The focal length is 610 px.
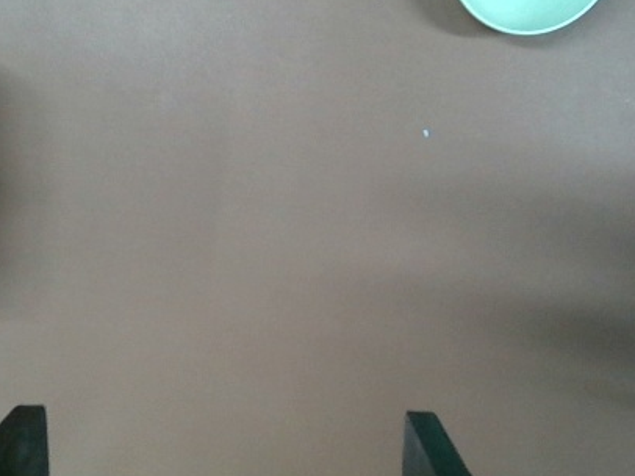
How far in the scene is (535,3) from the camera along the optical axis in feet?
1.773

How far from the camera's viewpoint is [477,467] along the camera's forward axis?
0.671 metres

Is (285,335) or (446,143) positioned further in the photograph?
(285,335)

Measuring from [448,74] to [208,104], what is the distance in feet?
0.754

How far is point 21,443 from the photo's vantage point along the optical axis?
0.432ft

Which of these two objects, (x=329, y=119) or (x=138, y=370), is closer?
(x=329, y=119)

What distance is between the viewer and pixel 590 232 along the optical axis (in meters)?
0.607

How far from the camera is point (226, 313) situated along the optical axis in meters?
0.637

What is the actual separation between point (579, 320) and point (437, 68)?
288 millimetres

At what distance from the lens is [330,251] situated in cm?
61.8

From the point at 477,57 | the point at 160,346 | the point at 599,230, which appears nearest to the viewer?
the point at 477,57

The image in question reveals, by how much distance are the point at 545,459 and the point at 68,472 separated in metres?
0.530

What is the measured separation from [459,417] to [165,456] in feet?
1.069

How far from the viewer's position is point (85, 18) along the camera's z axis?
1.861 feet

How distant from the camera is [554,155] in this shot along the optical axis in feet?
1.938

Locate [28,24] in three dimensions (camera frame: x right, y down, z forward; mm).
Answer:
(-286, -212, 569)

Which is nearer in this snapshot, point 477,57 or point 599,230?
point 477,57

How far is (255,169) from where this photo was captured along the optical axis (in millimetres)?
600

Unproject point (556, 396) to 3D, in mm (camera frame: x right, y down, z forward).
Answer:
(243, 162, 649)

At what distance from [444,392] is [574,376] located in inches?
5.13

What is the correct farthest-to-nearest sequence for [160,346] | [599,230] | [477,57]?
[160,346] → [599,230] → [477,57]

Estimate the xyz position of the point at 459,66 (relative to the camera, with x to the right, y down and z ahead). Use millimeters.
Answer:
(131, -160, 573)

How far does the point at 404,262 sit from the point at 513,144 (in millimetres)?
153
